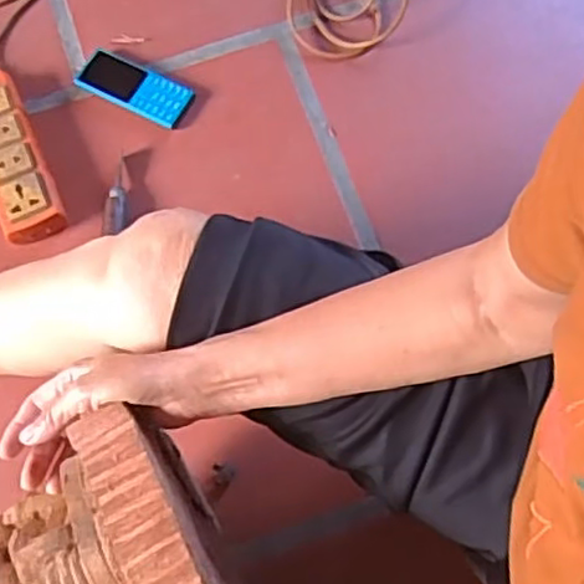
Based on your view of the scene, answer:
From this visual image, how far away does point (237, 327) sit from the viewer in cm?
54.8

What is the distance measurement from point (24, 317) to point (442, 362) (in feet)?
1.083

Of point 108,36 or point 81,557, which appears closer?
point 81,557

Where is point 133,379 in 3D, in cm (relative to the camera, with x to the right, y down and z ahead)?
(-10.6, 5.8, 53.2)

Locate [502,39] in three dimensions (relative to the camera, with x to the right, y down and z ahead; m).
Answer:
(0.234, -0.282, 0.868)

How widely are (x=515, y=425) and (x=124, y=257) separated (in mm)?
296

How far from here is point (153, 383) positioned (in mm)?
533

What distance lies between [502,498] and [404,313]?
15.3 cm

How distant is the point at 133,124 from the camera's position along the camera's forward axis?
0.846m

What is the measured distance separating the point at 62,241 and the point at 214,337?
1.056 feet

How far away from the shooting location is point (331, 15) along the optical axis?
2.934 ft

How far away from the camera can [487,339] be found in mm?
488

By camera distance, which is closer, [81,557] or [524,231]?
[524,231]

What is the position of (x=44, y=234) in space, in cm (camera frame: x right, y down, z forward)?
(-25.0, -5.9, 79.4)

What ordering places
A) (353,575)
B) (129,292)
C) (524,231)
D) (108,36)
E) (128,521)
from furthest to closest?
1. (108,36)
2. (353,575)
3. (129,292)
4. (128,521)
5. (524,231)

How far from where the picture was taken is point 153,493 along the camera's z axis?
513 mm

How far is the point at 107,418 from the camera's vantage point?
0.530 meters

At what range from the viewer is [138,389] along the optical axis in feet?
1.746

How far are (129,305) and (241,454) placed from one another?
0.222 meters

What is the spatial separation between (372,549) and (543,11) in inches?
23.78

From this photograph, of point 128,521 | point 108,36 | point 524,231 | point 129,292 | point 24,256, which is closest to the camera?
point 524,231

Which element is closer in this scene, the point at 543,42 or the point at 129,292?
the point at 129,292

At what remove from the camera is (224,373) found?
1.750 feet
